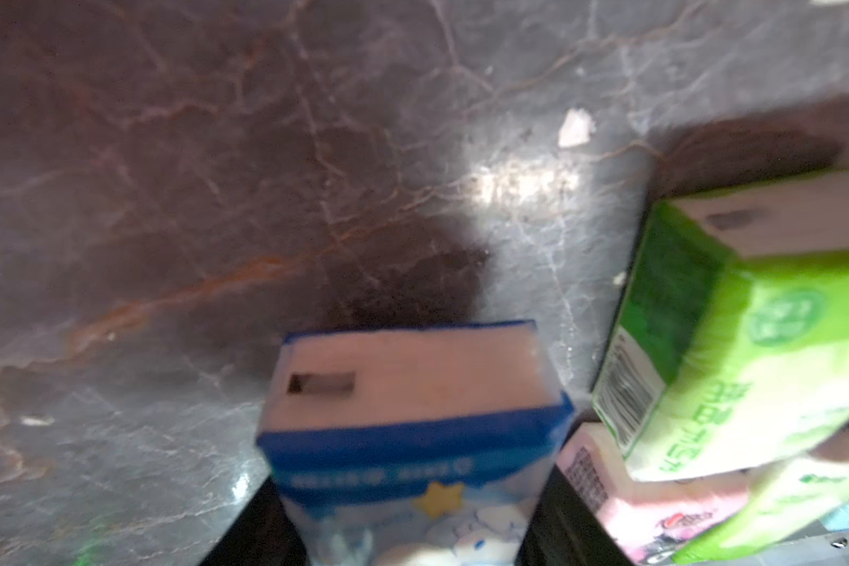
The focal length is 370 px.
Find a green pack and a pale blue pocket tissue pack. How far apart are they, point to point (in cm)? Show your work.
Green pack: at (776, 317), depth ≈ 6.4 cm
Pale blue pocket tissue pack: at (413, 425), depth ≈ 5.9 cm
Offset across the image ≈ 6.6 cm
Depth offset = 6.4 - 5.9 = 0.5 cm
Distance = √(offset across the image² + depth offset²) = √(6.6² + 0.5²) = 6.6 cm
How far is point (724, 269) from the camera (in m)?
0.064
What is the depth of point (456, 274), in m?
0.085
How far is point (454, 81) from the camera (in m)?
0.062
